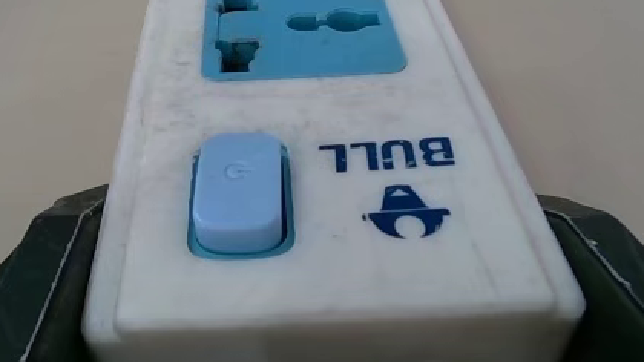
- Can you estimate how wide the blue button actually is?
- approximately 0.5in
- camera to the blue button distance pls
- approximately 2.8in
